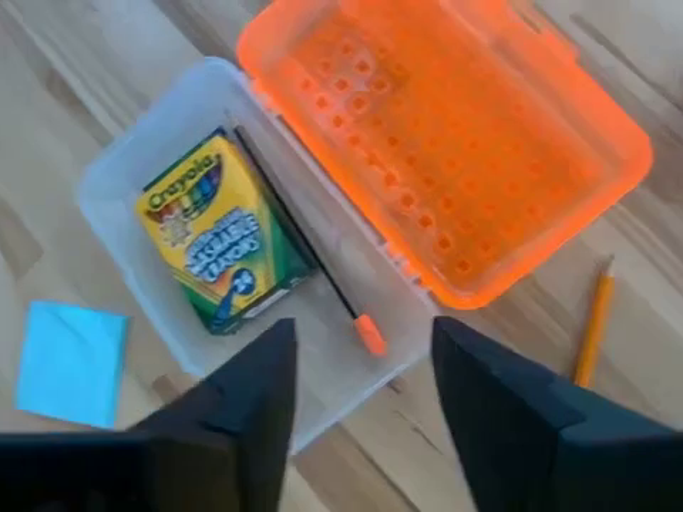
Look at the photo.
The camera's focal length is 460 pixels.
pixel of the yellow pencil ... (592, 326)
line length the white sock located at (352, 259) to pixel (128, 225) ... Can't see any white sock
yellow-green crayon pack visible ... Y
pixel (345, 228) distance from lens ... 28.2 centimeters
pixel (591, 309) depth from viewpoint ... 26.0 centimeters
